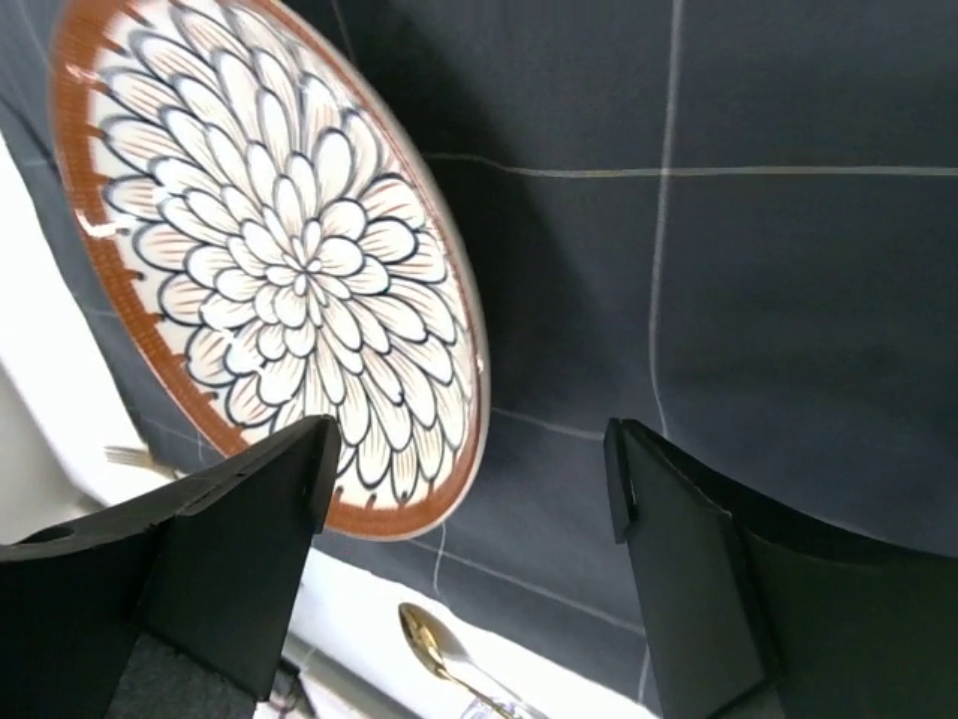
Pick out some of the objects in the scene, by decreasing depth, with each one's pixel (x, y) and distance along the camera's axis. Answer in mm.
- gold spoon: [428, 638], 336 mm
- brown white floral plate: [273, 244], 226 mm

